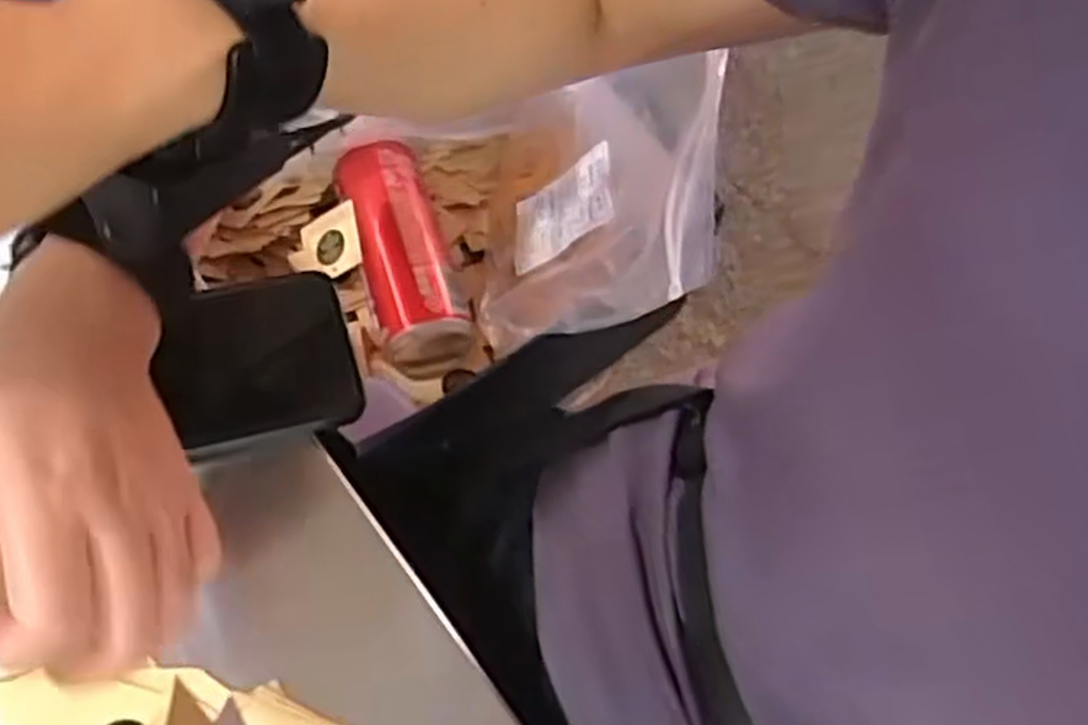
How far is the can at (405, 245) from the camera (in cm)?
57.4
